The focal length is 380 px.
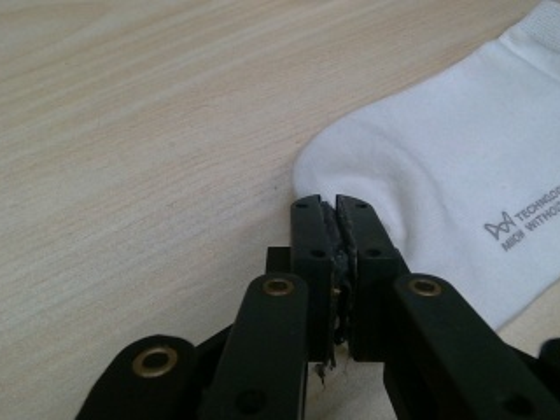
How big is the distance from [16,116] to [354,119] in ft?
0.364

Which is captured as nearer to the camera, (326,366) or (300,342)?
(300,342)

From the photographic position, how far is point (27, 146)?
121 millimetres

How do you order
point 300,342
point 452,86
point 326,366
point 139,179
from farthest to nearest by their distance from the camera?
point 452,86 > point 139,179 > point 326,366 > point 300,342

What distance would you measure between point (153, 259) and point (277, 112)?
65 mm

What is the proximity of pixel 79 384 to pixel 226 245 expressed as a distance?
0.165ft

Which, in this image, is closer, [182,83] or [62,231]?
[62,231]

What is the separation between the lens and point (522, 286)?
114mm

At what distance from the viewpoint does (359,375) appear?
0.096 m

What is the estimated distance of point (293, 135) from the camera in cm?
13.0

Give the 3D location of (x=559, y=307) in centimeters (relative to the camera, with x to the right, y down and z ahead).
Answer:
(8.6, 3.0, 11.3)

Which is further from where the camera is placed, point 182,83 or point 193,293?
point 182,83

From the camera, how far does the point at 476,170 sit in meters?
0.128

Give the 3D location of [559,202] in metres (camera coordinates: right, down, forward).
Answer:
(0.097, -0.003, 0.127)

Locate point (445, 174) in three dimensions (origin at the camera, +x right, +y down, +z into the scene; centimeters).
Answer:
(5.6, -1.2, 12.7)

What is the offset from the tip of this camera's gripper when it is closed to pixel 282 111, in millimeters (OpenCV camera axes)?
(-13, -42, 21)

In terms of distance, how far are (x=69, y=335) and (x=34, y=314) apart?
0.011 meters

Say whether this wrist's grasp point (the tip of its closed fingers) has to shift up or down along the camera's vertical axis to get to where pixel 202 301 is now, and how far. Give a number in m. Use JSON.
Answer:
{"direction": "down", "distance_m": 0.018}

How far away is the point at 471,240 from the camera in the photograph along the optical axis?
119mm

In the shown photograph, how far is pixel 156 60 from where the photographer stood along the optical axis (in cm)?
13.9

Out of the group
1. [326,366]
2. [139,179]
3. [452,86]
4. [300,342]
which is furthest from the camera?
[452,86]

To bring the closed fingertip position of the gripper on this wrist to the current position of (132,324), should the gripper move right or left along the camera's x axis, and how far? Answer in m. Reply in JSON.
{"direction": "left", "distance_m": 0.054}

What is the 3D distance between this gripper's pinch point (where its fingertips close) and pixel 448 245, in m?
0.039

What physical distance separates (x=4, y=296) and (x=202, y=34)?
10.9 cm

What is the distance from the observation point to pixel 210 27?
148 millimetres

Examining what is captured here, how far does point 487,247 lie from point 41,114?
0.150 metres

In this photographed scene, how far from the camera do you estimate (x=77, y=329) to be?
0.101 meters
